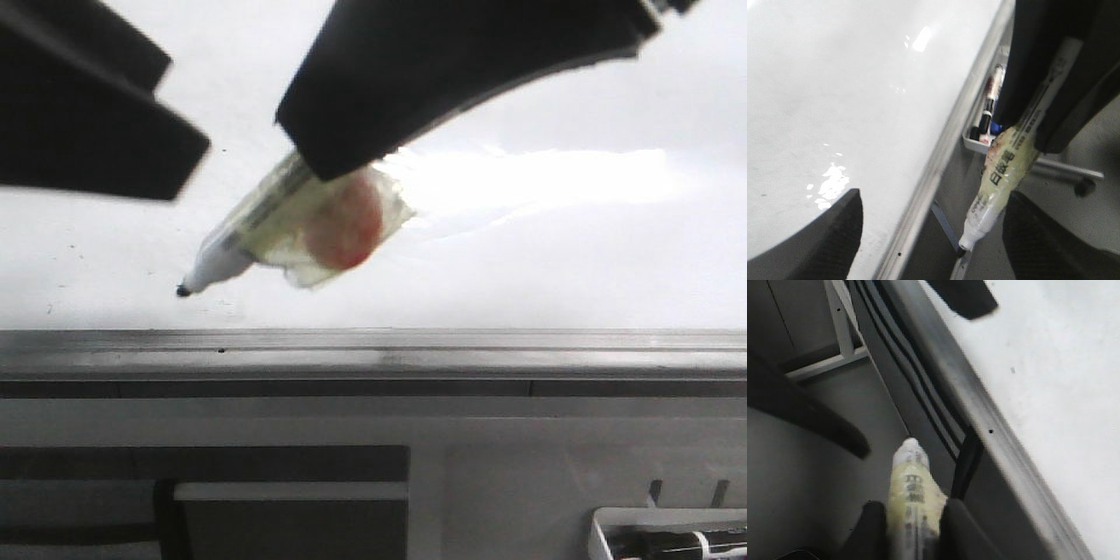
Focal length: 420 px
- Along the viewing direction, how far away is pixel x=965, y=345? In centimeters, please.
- 27.7 cm
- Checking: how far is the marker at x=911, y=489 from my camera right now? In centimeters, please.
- 11.2 cm
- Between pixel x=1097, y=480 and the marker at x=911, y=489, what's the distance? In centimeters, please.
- 14.2 cm
